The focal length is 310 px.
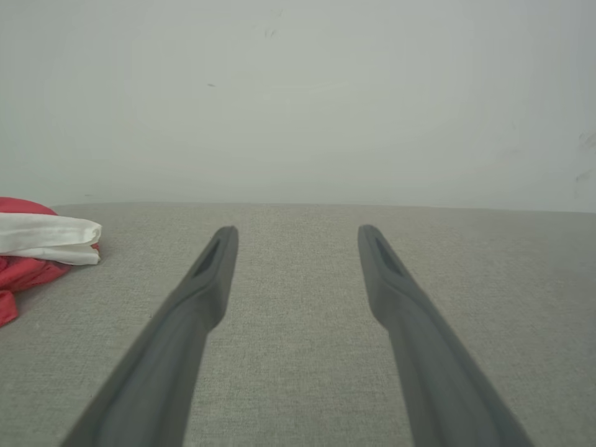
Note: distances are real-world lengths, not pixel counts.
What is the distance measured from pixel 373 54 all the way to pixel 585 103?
0.480 metres

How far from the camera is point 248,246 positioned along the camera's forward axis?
356 millimetres

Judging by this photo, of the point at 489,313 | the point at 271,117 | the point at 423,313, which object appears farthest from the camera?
the point at 271,117

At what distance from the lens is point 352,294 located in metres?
0.291

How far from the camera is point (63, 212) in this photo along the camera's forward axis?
0.440 metres

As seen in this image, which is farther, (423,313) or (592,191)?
(592,191)

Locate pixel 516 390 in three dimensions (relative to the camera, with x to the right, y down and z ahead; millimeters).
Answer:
(161, 124, 215)

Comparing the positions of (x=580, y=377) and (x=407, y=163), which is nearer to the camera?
(x=580, y=377)

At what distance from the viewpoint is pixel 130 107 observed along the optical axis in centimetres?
55.0

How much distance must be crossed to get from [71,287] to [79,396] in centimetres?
12.3

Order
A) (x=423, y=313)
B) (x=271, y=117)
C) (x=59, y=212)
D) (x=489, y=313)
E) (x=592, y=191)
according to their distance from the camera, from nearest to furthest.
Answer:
1. (x=423, y=313)
2. (x=489, y=313)
3. (x=59, y=212)
4. (x=271, y=117)
5. (x=592, y=191)

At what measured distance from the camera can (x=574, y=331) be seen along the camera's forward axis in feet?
0.863

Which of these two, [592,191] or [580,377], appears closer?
[580,377]

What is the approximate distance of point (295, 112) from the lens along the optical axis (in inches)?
22.45

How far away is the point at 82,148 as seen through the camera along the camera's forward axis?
578 mm

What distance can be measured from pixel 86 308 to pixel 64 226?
0.085 metres

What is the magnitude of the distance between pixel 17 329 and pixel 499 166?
0.812 metres

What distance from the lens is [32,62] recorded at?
505mm

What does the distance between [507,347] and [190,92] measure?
585mm

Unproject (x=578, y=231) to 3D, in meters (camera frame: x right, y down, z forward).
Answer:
(0.439, 0.014, 0.444)

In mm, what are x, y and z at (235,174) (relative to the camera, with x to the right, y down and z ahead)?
(-127, -101, 620)

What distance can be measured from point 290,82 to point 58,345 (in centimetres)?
49.9

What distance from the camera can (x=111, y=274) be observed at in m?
0.306
